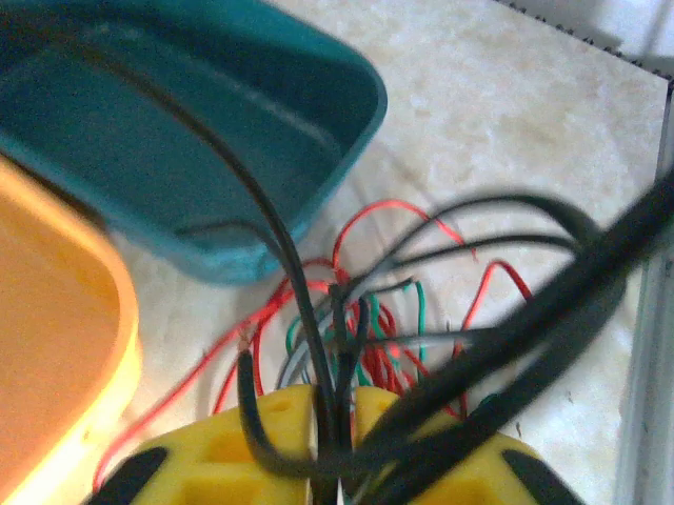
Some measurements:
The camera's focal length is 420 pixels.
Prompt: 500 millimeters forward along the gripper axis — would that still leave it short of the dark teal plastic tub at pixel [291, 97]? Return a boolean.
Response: False

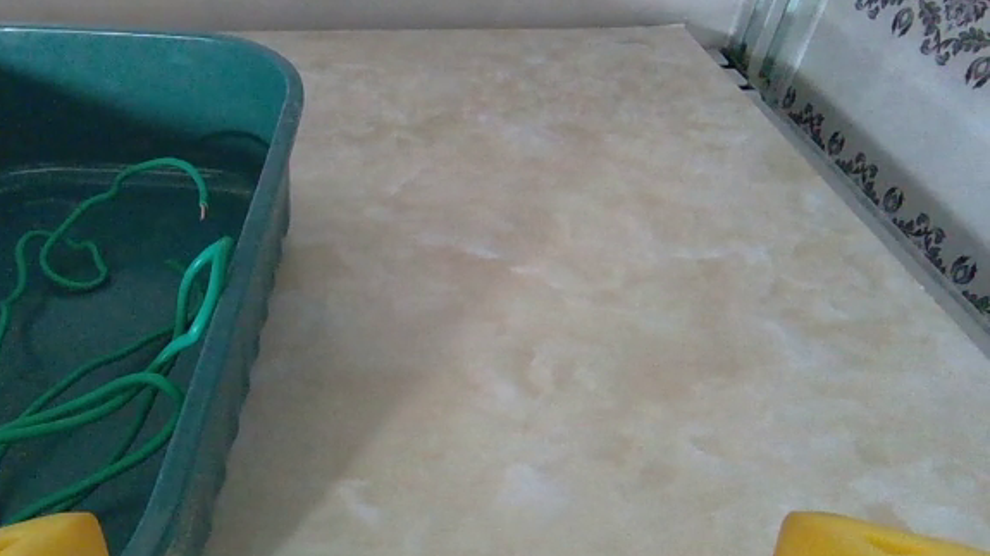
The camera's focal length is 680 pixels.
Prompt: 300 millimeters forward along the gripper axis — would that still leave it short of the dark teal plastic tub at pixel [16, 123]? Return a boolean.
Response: False

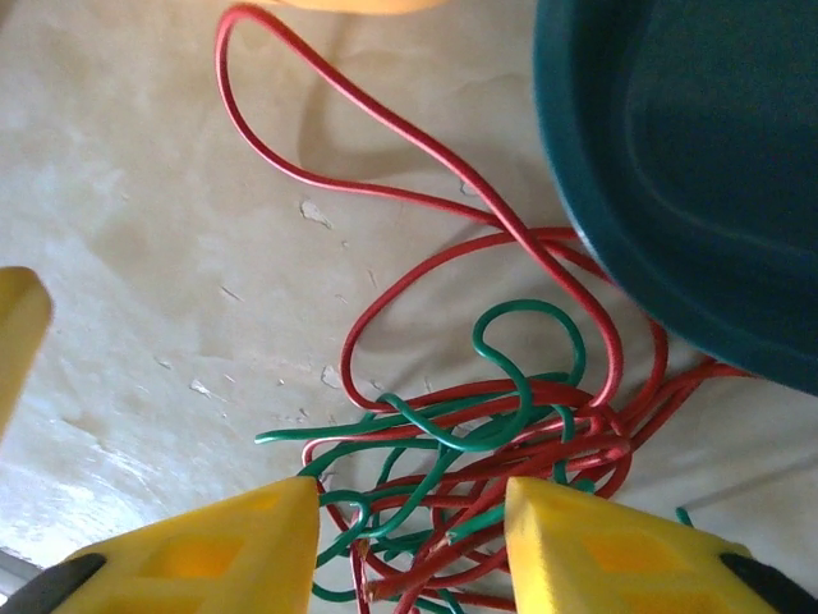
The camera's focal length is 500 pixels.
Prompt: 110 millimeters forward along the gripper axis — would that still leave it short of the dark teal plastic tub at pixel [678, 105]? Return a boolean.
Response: False

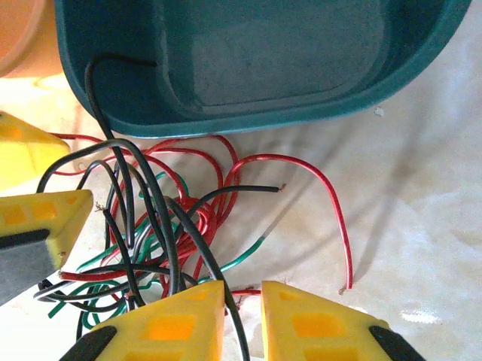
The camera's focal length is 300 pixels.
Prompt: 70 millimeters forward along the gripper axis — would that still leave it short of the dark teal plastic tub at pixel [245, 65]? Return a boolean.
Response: True

